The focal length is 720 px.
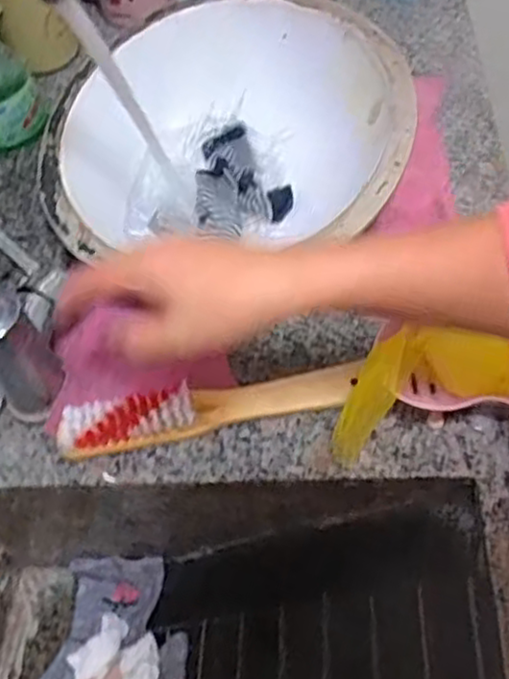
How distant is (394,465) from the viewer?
1.738 feet

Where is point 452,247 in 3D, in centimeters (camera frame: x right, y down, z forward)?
(10.3, -4.8, 36.4)

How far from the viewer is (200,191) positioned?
768mm

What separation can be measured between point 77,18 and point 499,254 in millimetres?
319

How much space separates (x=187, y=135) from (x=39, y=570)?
18.39 inches

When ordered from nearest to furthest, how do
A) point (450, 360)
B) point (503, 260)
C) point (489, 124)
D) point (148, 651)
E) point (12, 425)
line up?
point (503, 260)
point (450, 360)
point (12, 425)
point (148, 651)
point (489, 124)

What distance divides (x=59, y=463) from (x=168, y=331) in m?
0.227

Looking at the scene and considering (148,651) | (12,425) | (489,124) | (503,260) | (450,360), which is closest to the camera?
(503,260)

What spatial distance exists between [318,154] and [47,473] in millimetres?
393

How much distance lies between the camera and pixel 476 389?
527 millimetres

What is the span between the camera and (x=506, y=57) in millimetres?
1041

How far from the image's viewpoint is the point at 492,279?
361 millimetres

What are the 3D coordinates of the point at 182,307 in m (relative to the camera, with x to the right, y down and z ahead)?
(-0.037, -0.017, 0.381)

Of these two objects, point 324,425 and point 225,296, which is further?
point 324,425

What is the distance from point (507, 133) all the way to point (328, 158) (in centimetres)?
56.9

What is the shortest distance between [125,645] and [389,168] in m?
0.473

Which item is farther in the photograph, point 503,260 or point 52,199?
point 52,199

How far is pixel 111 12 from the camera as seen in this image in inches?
33.71

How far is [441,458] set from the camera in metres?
0.526

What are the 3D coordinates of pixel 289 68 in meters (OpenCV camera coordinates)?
(0.039, -0.303, 0.780)

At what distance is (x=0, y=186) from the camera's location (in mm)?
743

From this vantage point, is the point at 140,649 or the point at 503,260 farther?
the point at 140,649

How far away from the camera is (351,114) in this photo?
2.309 ft
